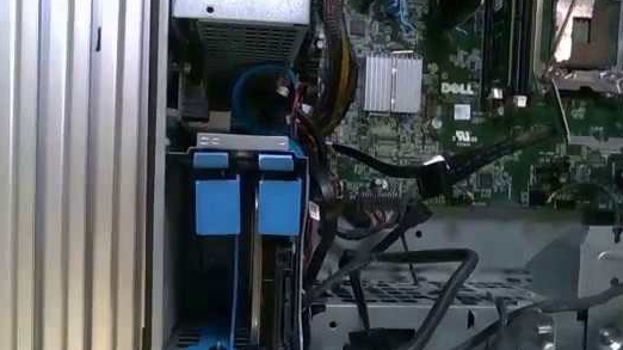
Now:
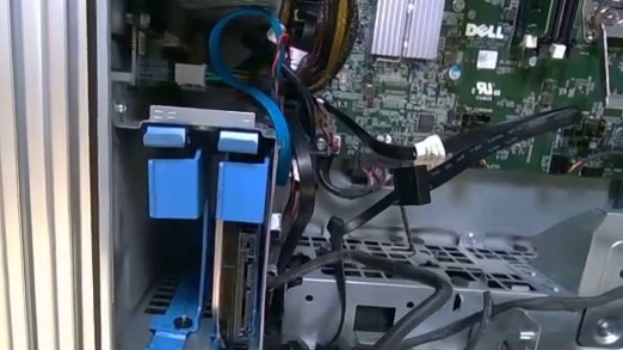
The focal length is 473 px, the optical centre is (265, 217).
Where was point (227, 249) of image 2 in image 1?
[266, 263]
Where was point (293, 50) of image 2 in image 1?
[301, 102]
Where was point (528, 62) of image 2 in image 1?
[496, 112]
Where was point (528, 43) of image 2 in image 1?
[495, 95]
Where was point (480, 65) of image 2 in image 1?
[456, 116]
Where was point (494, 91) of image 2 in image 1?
[471, 138]
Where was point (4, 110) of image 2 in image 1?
[25, 174]
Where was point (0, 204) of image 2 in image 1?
[15, 266]
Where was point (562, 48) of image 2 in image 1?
[524, 98]
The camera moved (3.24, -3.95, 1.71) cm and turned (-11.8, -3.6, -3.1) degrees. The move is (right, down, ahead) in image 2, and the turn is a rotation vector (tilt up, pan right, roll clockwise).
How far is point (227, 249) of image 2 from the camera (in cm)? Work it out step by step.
Match in image 1: (266, 263)
Lens distortion: small
Without the rotation = (266, 263) rotated by (11.8, 3.6, 3.1) degrees = (296, 166)
Parallax in y = 166 − 249 = -83 px
Pixels from centre = 166 − 217 = -51 px
Depth = (focal length × move down − pixels from centre × move ahead) / parallax = (473 × (-3.95) − (-51) × 1.71) / (-83) = (-1868.35 − (-87.21)) / (-83) = -1781.14 / (-83) = 21.5 cm
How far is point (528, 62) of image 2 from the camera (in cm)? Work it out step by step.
Match in image 1: (496, 112)
Lens distortion: small
Without the rotation = (496, 112) rotated by (11.8, 3.6, 3.1) degrees = (561, 13)
Parallax in y = 13 − 62 = -49 px
Pixels from centre = 13 − 217 = -204 px
Depth = (focal length × move down − pixels from centre × move ahead) / parallax = (473 × (-3.95) − (-204) × 1.71) / (-49) = (-1868.35 − (-348.84)) / (-49) = -1519.51 / (-49) = 31.0 cm
